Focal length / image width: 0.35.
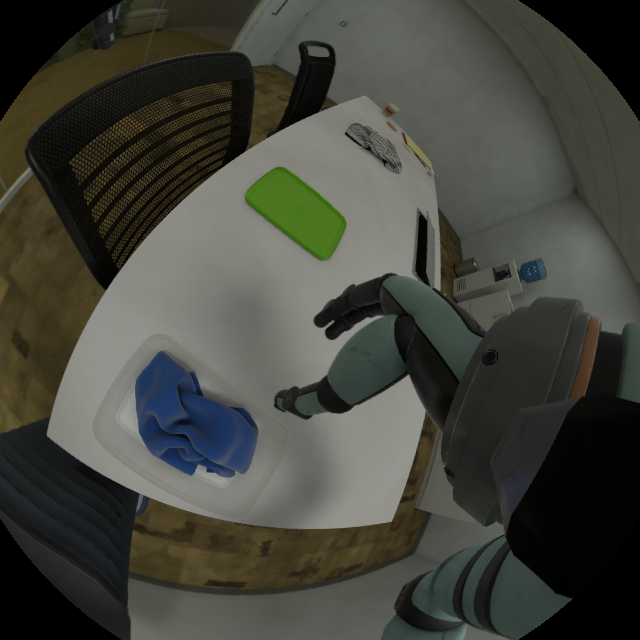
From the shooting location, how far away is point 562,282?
1.623m

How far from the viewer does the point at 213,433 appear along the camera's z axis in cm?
22.8

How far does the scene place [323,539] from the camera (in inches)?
39.85

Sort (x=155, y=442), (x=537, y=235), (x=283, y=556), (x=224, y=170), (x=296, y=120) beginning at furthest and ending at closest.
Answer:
1. (x=537, y=235)
2. (x=283, y=556)
3. (x=296, y=120)
4. (x=224, y=170)
5. (x=155, y=442)

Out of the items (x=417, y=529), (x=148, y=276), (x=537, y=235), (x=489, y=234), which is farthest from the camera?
(x=489, y=234)

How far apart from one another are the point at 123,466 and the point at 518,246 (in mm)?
4197

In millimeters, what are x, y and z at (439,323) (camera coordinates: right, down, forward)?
(38, 1, 65)

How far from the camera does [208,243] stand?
32.2 cm

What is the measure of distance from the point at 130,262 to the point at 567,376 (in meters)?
0.401

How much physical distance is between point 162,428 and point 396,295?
28.5 centimetres

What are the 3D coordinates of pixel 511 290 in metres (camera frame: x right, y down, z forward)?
(2.435, -0.375, 2.147)

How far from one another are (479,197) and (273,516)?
433.4 cm

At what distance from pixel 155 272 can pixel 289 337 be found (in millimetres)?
240

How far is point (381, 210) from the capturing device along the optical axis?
64.4cm

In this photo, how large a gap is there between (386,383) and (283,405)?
0.059 metres

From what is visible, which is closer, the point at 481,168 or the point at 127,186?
the point at 127,186

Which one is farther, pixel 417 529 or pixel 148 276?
pixel 417 529

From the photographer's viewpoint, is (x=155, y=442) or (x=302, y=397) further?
(x=155, y=442)

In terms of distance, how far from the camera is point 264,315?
35.8 centimetres

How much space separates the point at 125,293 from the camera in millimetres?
235

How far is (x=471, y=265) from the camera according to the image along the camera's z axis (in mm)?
2755

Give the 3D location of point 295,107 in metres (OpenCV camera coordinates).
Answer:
(-0.086, -0.748, 0.547)

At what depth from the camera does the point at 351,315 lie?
0.169m
